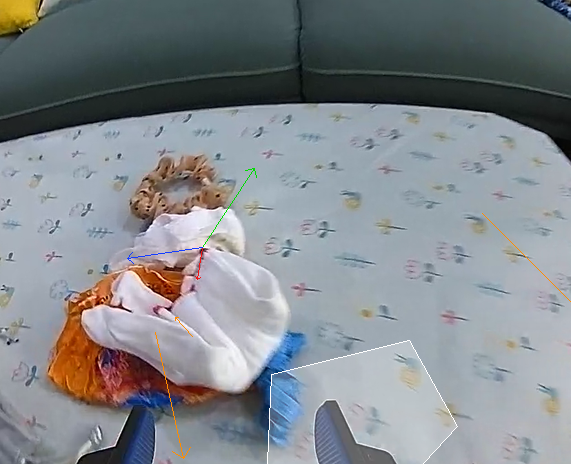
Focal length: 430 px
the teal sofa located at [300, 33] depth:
71 centimetres.
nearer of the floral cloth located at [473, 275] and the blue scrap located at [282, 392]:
The blue scrap.
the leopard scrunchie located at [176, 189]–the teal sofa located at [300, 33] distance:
51 centimetres.
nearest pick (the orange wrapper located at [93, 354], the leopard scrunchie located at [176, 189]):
The orange wrapper.
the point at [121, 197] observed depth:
34 centimetres.
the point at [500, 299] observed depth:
26 centimetres.
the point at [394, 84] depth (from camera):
73 centimetres.
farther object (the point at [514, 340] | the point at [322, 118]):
The point at [322, 118].
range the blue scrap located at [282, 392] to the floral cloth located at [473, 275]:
16 centimetres.
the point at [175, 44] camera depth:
72 centimetres.
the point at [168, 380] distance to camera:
22 centimetres.
